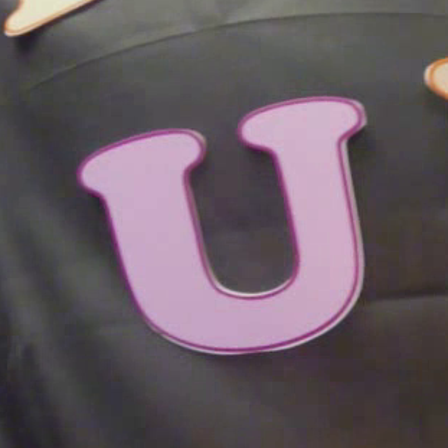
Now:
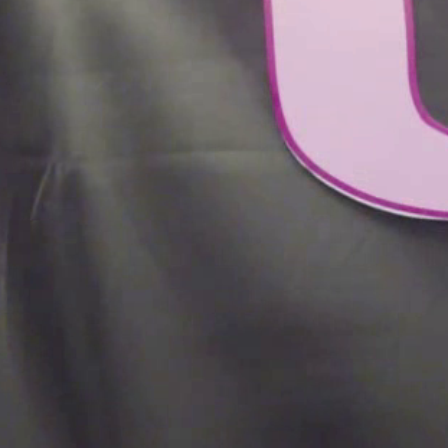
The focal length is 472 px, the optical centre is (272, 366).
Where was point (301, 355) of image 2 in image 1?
[181, 445]
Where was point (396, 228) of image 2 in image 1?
[224, 362]
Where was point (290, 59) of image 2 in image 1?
[132, 266]
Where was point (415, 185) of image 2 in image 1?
[224, 334]
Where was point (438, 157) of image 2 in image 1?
[233, 313]
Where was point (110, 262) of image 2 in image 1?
[60, 401]
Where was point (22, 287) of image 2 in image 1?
[13, 418]
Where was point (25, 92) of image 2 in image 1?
out of view
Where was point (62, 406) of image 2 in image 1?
out of view
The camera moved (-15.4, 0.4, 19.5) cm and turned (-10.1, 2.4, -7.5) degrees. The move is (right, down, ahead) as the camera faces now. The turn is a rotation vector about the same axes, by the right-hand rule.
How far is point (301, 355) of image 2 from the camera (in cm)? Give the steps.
Same point in image 1: (181, 445)
Lens distortion: too large to triangulate
Depth by eye ≈ 34.0 cm
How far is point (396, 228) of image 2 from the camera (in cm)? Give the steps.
Same point in image 1: (224, 362)
Lens distortion: too large to triangulate
Depth by eye ≈ 29.7 cm
